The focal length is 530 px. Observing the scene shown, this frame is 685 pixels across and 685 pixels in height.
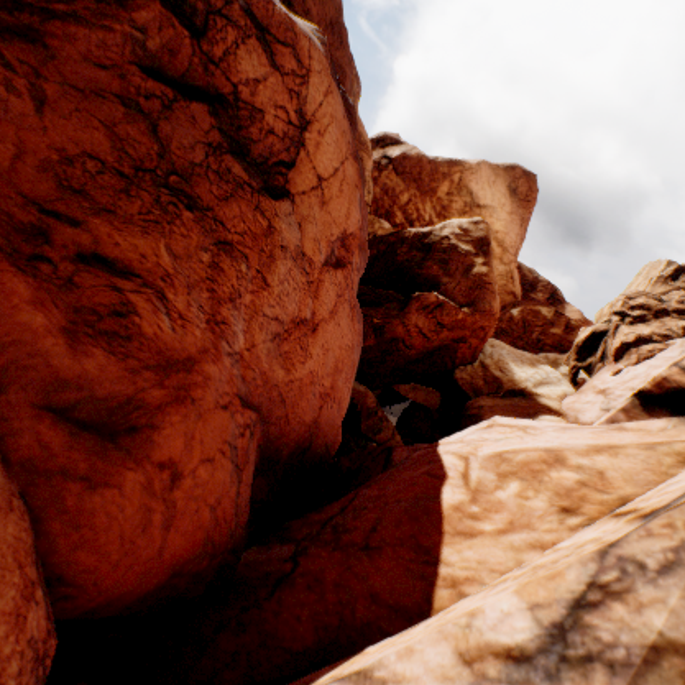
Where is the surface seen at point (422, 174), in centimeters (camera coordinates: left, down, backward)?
(-742, -1557, -4738)

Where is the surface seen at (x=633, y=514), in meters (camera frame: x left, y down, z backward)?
(-3.56, 2.08, -6.56)

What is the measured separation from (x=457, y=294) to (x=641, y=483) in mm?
23889

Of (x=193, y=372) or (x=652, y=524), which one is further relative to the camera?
(x=193, y=372)

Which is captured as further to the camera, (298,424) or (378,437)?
(378,437)

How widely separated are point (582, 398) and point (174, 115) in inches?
1107

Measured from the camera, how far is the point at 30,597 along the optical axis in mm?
5671

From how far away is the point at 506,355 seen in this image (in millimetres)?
38587

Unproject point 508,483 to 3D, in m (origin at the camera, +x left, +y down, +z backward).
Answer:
(-3.19, 2.68, -10.29)

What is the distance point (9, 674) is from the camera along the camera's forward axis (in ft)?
16.9

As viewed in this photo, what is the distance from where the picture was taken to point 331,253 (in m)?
15.8

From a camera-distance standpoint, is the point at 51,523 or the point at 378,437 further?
the point at 378,437

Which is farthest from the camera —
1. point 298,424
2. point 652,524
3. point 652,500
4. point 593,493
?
point 298,424

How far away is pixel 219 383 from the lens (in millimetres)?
9157

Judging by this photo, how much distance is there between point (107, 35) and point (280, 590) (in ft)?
38.1

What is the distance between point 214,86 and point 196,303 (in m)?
6.70

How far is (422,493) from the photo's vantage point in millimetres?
10544

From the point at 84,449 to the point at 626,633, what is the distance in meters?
6.01

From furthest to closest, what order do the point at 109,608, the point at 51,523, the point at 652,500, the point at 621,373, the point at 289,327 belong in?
1. the point at 621,373
2. the point at 289,327
3. the point at 109,608
4. the point at 652,500
5. the point at 51,523

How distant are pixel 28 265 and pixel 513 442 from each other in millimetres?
9810

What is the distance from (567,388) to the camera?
35320mm

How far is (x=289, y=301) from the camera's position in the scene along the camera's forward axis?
41.9 feet

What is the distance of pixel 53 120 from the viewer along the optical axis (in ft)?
28.2
